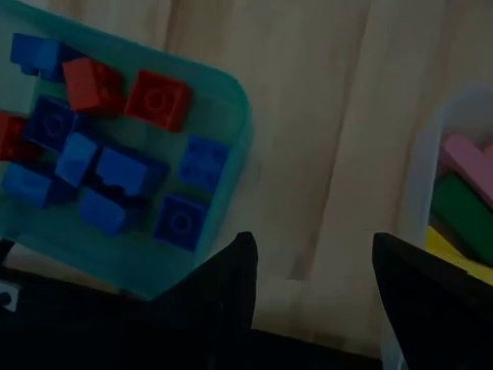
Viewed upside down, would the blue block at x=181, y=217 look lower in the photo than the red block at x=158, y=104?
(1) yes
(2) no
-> (2)
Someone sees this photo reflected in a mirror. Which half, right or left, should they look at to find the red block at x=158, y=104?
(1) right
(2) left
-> (1)
